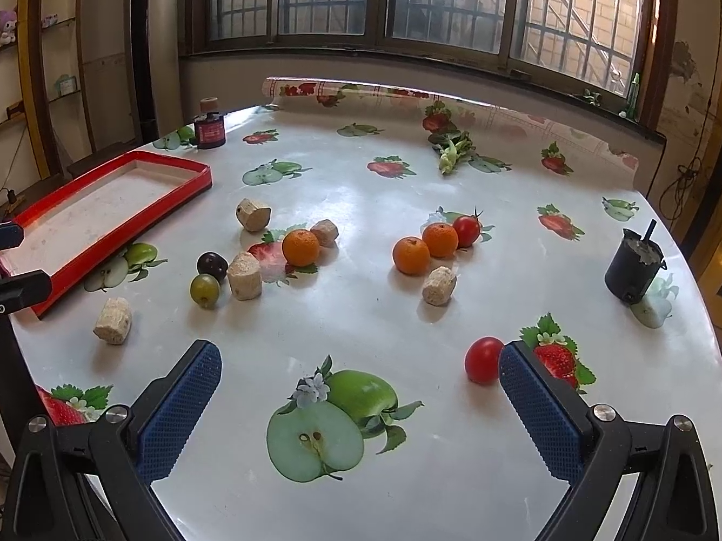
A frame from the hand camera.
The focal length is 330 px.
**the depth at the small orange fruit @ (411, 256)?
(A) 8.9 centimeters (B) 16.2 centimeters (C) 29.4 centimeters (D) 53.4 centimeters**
(C)

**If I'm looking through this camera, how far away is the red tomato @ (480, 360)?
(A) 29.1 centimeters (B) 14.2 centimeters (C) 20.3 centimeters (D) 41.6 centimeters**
(C)

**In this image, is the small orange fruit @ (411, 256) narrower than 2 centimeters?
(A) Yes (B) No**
(B)

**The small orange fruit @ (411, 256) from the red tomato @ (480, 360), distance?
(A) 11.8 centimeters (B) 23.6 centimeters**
(A)

